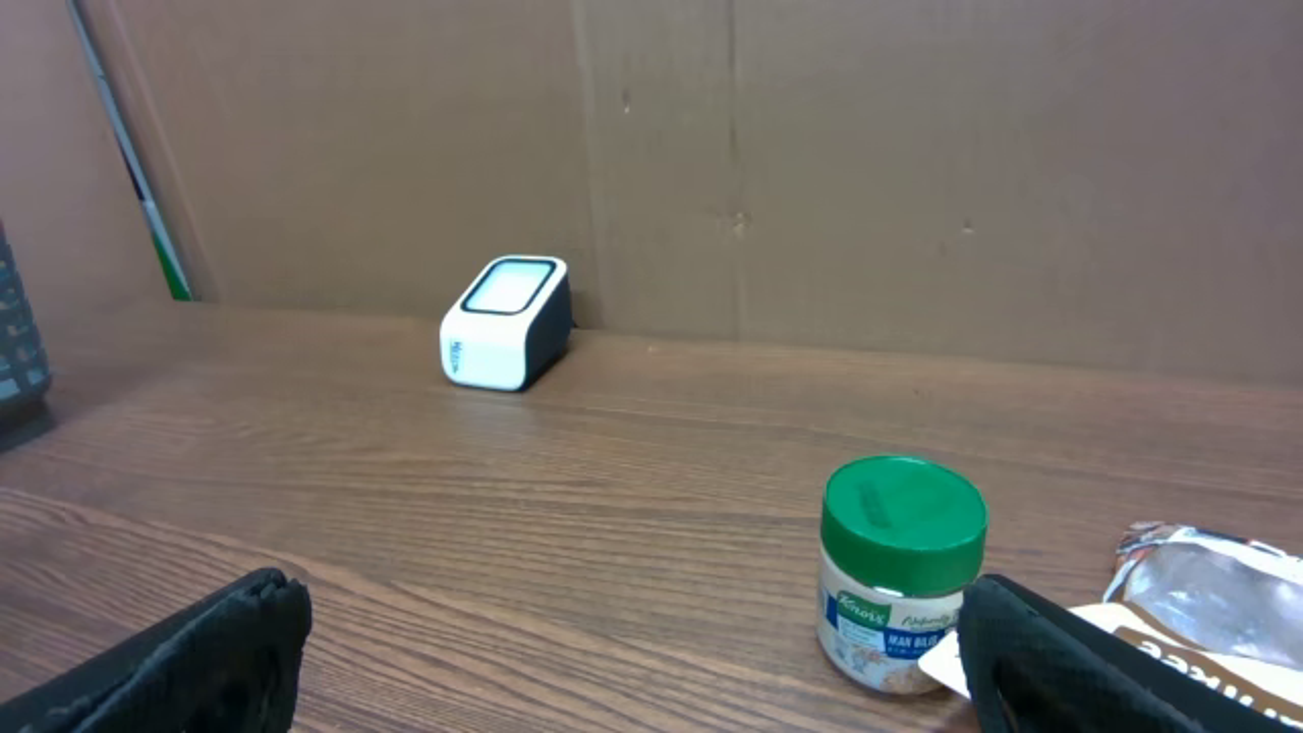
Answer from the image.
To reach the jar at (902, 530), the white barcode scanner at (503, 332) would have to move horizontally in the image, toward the right.
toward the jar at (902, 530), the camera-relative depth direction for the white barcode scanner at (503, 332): closer
